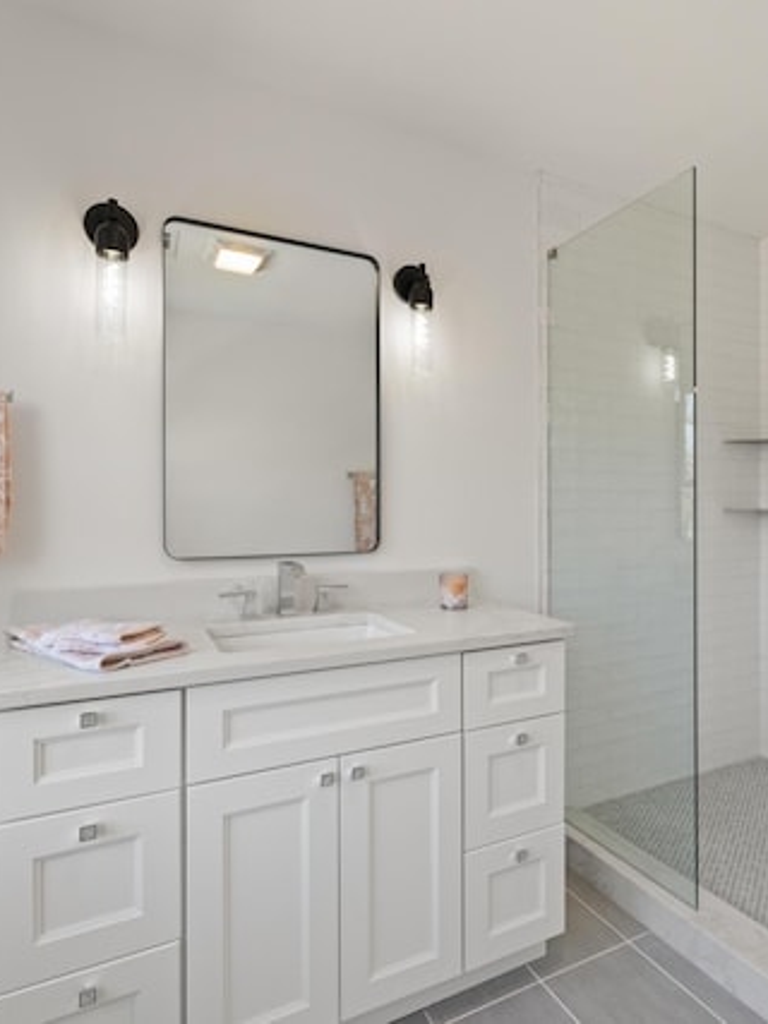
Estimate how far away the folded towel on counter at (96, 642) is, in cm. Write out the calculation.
Edges: (10, 646), (186, 646)
Actual size ≈ 37.0 cm
Size in the image = 186 - 10 = 176 px
Focal length ≈ 630 px
Depth = focal length × actual size / size in the image = 630 × 37.0 / 176 = 132.4 cm
